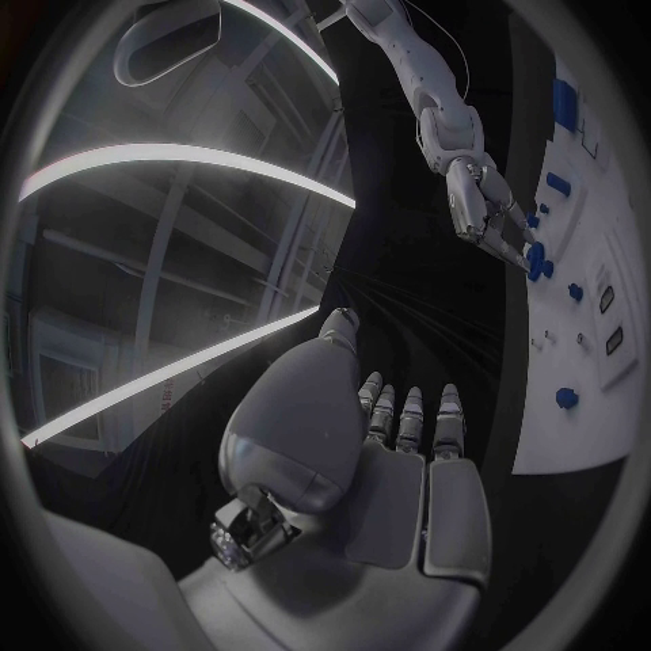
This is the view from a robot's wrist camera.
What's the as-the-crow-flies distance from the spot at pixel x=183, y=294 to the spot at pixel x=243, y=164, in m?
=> 1.527 meters
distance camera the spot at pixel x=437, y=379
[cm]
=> 88.8 centimeters
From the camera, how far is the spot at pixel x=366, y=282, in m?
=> 1.478 meters
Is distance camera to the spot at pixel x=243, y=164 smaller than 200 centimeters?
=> yes
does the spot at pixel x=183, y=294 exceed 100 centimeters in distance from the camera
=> yes
